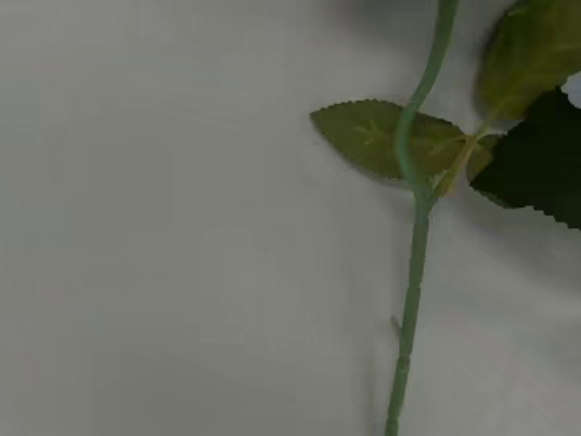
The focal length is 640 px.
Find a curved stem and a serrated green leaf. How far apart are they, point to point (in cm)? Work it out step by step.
Curved stem: pixel (424, 182), depth ≈ 25.4 cm
Serrated green leaf: pixel (533, 49), depth ≈ 25.1 cm
Gap across the image ≈ 6.8 cm
Depth gap = 25.4 − 25.1 = 0.3 cm
Straight-line distance = √(gap across the image² + depth gap²) = √(6.8² + 0.3²) = 6.8 cm
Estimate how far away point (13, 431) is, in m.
0.268
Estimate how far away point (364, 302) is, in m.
0.274
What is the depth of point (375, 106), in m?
0.249
